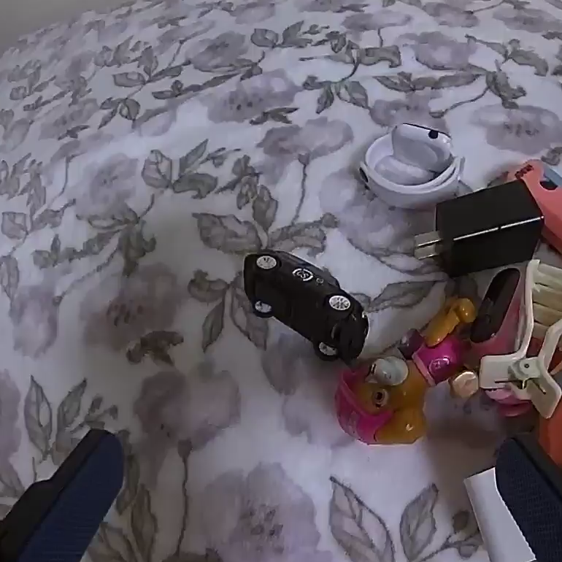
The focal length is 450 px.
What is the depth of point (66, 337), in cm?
25.5
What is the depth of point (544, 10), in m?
0.35
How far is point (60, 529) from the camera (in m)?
0.07
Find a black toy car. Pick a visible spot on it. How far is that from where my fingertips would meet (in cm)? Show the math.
Where the fingertips would meet: pixel (304, 418), depth ≈ 13.1 cm
Black toy car: pixel (287, 290), depth ≈ 21.4 cm
Ahead = object depth − fingertip depth = 21.4 − 13.1 = 8.3 cm
Right of the fingertips ≈ -0.8 cm
Down from the fingertips ≈ -4.0 cm
Total distance = √(ahead² + right² + down²) = √(8.3² + (-0.8)² + (-4.0)²) = 9.2 cm
